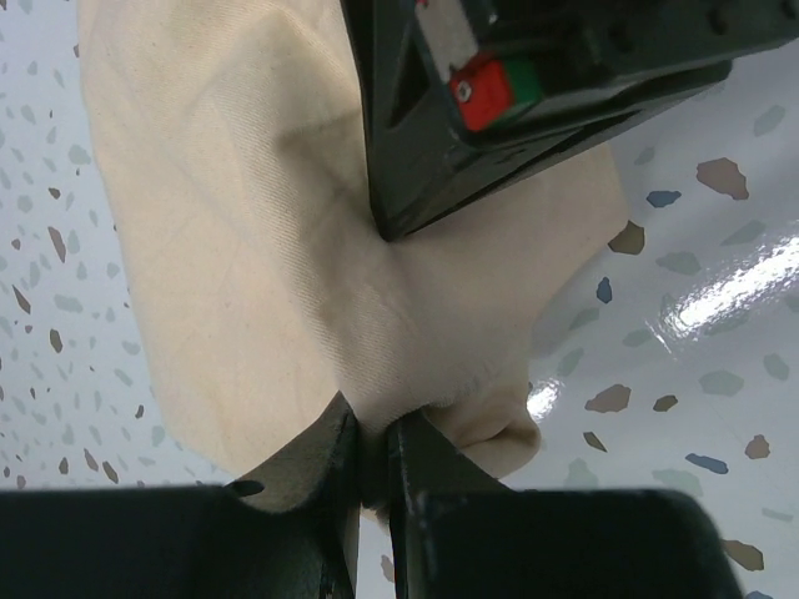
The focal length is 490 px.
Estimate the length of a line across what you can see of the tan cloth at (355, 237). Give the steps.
Real size ≈ 20.2 cm
Opposite edges: (120, 237), (611, 237)
Size in pixels = 611 - 120 = 491 px
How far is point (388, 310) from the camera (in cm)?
11.4
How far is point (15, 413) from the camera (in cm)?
42.0
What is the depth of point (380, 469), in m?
0.081
